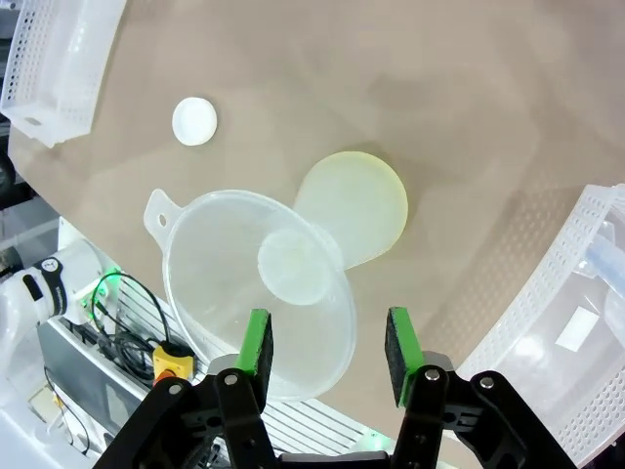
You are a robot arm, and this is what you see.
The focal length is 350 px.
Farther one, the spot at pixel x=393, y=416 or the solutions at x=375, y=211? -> the spot at pixel x=393, y=416
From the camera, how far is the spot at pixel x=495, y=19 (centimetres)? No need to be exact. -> about 25 centimeters
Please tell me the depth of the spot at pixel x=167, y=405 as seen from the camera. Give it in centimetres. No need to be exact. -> about 9 centimeters
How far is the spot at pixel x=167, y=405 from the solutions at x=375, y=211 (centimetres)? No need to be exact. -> about 28 centimeters
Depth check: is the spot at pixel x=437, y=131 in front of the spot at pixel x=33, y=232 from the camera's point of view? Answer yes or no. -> yes
